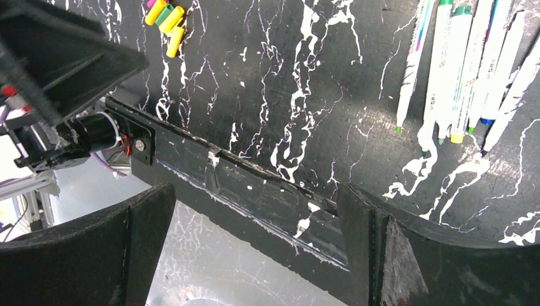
From the wrist camera view, how far is the white pen near (509,52) from the fingertips? Roughly is fine.
221 mm
